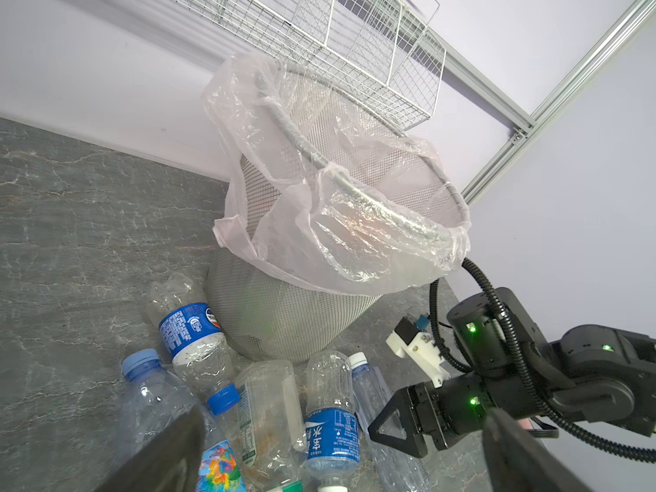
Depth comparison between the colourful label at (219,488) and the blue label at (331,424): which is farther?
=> The blue label
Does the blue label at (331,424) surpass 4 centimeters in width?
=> Yep
